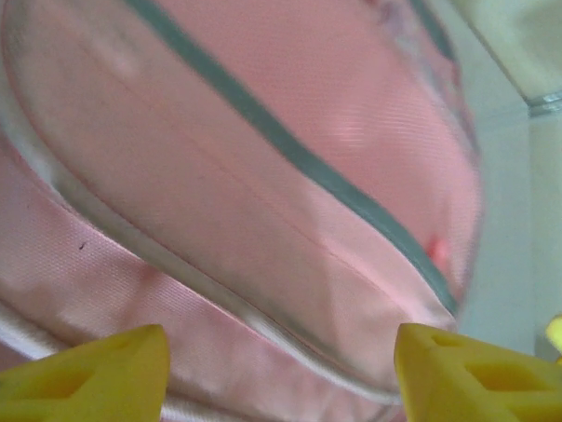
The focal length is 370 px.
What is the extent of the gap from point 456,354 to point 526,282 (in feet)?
2.17

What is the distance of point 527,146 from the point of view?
686 mm

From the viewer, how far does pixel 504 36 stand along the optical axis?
0.58 m

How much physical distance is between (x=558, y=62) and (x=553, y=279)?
1.224ft

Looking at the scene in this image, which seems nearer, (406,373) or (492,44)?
(406,373)

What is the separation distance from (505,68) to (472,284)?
41.4cm

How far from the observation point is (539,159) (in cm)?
70.9

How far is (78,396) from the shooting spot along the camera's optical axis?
60 mm

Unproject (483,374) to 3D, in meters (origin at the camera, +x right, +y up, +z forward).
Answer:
(0.039, -0.032, 0.071)

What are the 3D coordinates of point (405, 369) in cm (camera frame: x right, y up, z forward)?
(3.0, -3.8, 8.8)

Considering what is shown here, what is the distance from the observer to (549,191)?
0.69 m

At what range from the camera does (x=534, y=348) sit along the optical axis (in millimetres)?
616

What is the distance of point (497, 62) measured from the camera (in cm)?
62.0

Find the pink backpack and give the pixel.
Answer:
(255, 170)

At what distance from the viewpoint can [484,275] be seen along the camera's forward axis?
501mm

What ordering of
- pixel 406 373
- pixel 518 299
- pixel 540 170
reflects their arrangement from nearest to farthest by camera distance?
1. pixel 406 373
2. pixel 518 299
3. pixel 540 170

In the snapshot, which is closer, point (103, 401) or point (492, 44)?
point (103, 401)

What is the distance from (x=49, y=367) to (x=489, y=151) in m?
0.62
